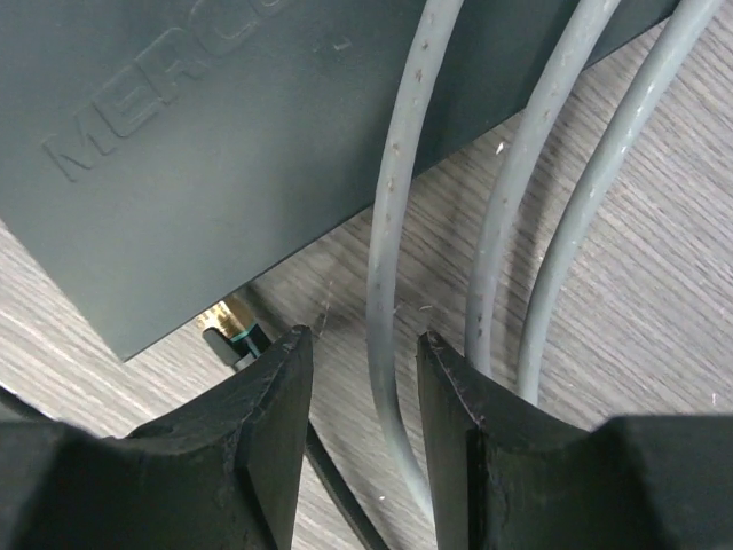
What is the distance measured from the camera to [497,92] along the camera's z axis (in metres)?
0.10

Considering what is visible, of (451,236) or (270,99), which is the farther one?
(451,236)

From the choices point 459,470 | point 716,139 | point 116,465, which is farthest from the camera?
point 716,139

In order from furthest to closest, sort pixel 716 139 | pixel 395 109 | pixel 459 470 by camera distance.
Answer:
1. pixel 716 139
2. pixel 395 109
3. pixel 459 470

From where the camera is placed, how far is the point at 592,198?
0.12 metres

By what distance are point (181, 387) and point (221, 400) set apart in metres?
0.09

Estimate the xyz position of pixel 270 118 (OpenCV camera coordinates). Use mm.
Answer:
(-21, -35, 110)

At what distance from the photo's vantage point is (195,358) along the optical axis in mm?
164

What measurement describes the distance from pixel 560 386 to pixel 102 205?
5.40 inches

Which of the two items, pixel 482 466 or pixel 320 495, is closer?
pixel 482 466

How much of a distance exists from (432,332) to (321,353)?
3.9 cm

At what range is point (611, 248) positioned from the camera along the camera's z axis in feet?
0.44

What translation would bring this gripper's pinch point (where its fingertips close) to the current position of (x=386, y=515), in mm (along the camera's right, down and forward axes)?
(8, 66, 27)

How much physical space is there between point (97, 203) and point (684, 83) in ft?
0.48

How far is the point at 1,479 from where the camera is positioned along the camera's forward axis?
33 mm

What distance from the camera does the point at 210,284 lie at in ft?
0.41

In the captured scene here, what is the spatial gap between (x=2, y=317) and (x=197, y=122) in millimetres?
114

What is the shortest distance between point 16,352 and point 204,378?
0.226 ft

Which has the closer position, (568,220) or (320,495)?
(568,220)

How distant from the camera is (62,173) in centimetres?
12.1

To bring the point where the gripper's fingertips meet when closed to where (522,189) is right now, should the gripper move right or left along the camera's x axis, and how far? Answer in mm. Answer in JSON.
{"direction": "right", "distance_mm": 35}

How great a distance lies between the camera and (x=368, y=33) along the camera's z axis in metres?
0.10

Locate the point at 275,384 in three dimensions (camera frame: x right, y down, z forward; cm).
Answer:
(-1.8, 2.2, 9.9)

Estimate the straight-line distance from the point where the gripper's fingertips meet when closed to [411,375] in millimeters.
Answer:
20

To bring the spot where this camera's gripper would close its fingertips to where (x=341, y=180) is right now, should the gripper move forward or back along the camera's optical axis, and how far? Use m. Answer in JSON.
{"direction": "back", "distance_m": 0.036}

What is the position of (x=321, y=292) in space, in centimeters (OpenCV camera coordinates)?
(-1.4, 0.5, 15.0)

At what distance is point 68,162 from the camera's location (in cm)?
12.0
